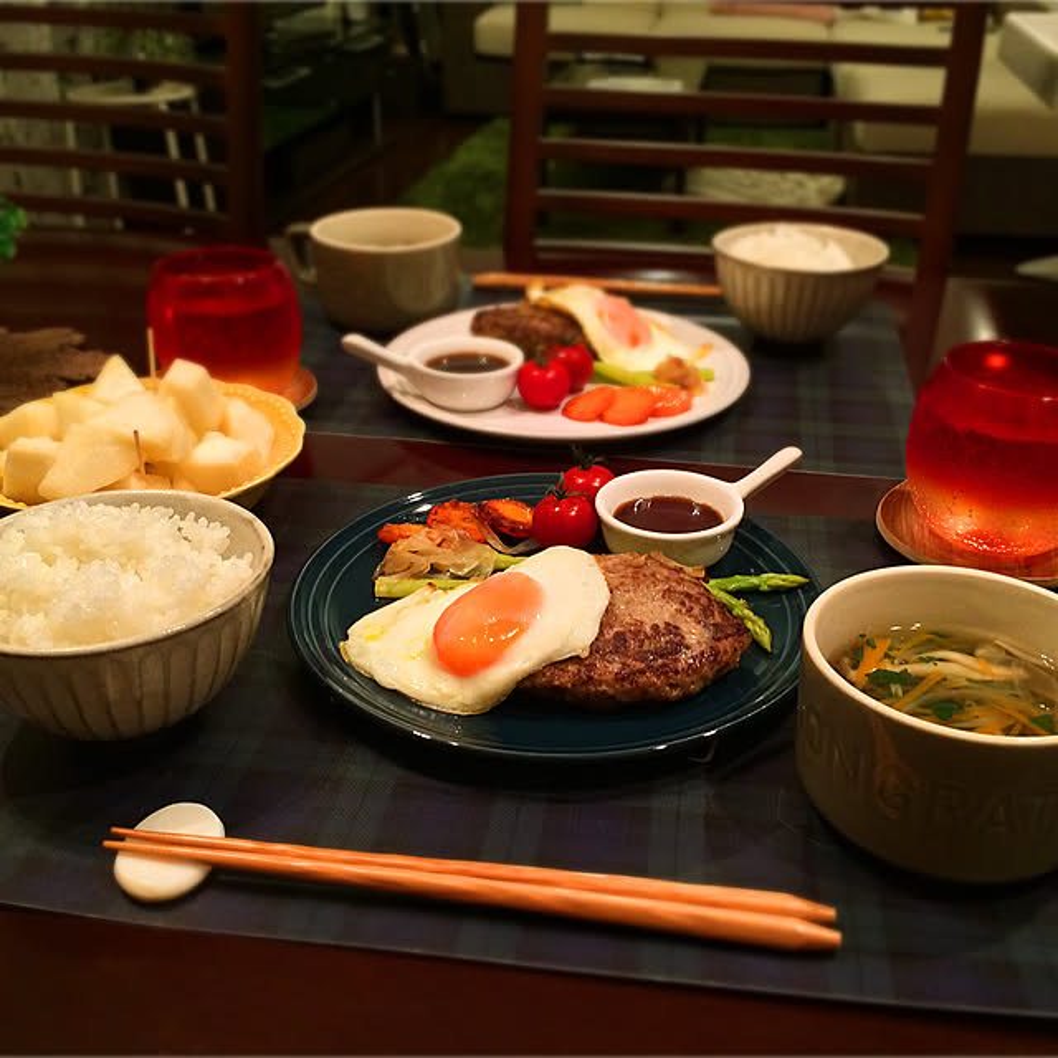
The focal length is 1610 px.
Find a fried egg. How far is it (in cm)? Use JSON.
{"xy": [483, 630], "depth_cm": 66.8}
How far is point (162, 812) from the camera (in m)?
0.615
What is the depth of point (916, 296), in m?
1.178
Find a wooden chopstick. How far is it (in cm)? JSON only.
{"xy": [519, 886], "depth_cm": 57.9}
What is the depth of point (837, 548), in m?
0.799
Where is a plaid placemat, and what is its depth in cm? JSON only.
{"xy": [764, 419], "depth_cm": 95.7}
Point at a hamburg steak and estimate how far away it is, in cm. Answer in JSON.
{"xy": [648, 640], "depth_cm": 67.2}
